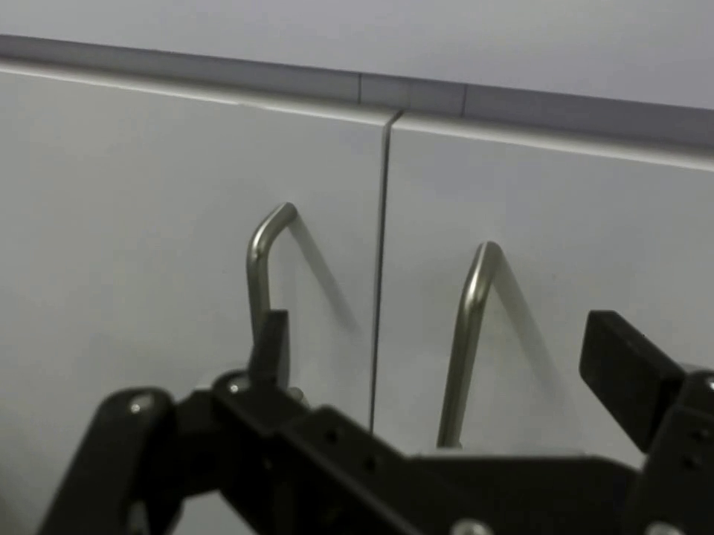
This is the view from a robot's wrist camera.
**Question:** Please compute the straight-line distance between the adjoining door located at (111, 209) and pixel (342, 393). (in mm) Just the number.
**Answer:** 148

**Question:** What distance separates the adjoining door located at (111, 209) from the camera, in mm? Just the number.
**Answer:** 266

**Question:** Which is the more faraway one, pixel (342, 393) or pixel (132, 128)?
**Answer:** pixel (342, 393)

